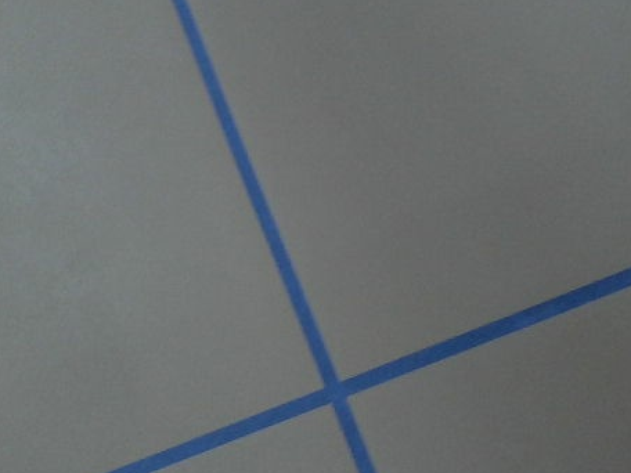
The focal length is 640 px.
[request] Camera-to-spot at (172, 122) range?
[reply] 17.7 inches
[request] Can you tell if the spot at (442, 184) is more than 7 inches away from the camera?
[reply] Yes
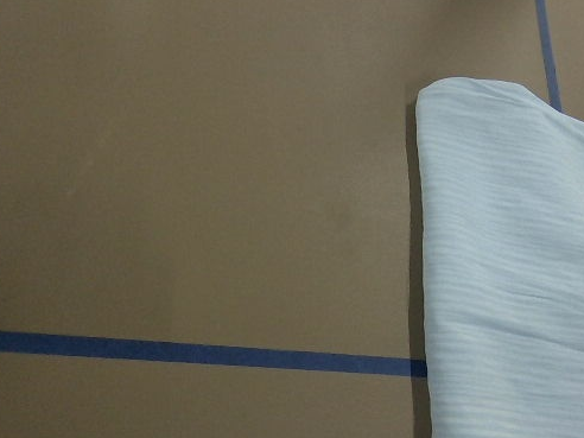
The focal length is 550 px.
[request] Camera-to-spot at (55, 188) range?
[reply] 11.8 inches
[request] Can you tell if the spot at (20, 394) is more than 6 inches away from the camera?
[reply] Yes
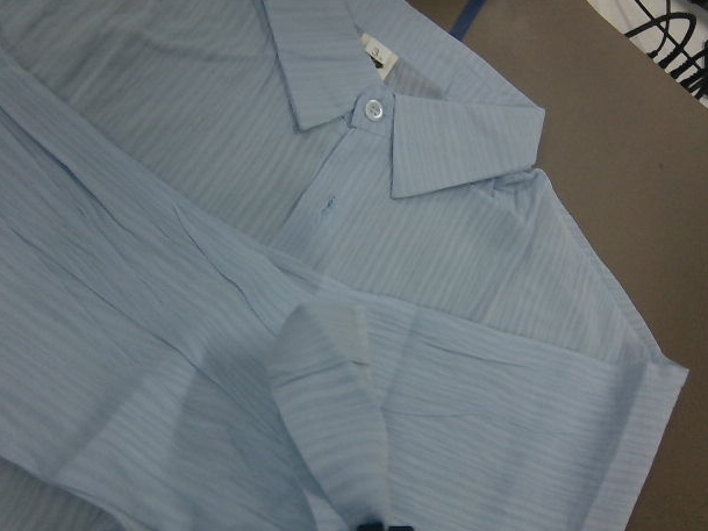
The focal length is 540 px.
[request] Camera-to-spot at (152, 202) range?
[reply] 10.2 inches
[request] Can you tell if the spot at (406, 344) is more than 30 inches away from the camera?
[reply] No
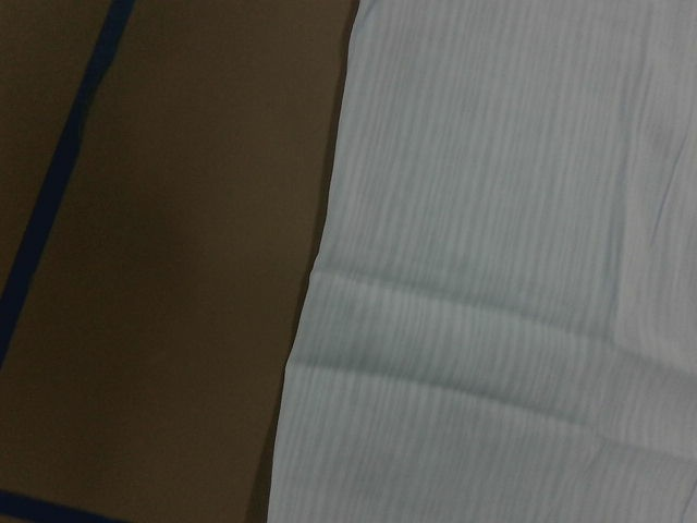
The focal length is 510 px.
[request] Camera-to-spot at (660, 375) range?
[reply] 9.4 inches
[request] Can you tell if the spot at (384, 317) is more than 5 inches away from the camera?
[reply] Yes
